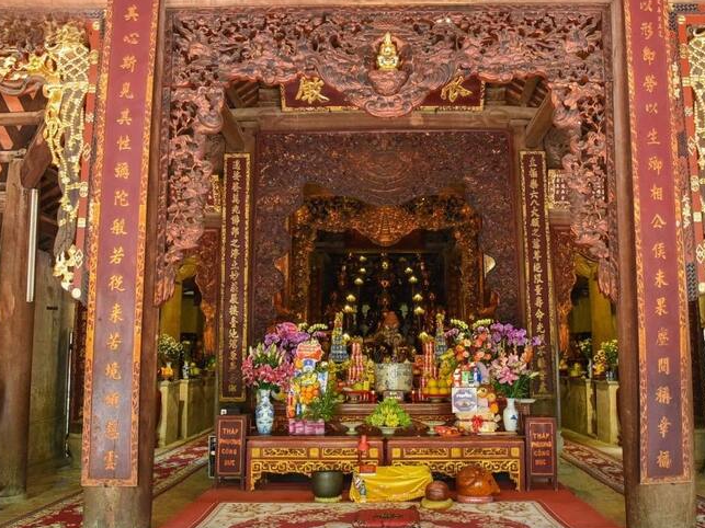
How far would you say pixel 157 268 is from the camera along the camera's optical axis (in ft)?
14.1

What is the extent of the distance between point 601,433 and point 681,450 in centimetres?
593

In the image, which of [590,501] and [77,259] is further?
[590,501]

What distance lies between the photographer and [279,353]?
633cm

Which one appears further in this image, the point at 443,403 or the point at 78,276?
the point at 443,403

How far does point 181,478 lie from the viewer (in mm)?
6827

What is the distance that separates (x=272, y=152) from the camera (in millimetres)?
7433

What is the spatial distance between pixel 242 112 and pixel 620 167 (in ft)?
14.2

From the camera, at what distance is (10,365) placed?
20.2 feet

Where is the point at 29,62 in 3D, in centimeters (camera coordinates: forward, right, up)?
(455, -206, 128)

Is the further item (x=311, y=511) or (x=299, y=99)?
(x=299, y=99)

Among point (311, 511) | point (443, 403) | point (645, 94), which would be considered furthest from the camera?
point (443, 403)

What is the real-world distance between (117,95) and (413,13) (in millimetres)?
1924

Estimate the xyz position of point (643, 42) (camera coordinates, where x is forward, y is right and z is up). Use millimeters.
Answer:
(4197, 1770, 1353)

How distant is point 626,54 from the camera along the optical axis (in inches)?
165

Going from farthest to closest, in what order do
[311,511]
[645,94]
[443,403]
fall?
[443,403] > [311,511] > [645,94]

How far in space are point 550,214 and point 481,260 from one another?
2.98 ft

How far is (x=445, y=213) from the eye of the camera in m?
8.80

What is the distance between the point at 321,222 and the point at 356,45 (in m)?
4.63

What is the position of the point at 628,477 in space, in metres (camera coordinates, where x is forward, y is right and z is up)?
(4.01, 1.62, -1.25)

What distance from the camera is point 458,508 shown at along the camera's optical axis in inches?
195

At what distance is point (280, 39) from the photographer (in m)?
4.57

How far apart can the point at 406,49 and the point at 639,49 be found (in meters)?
1.44
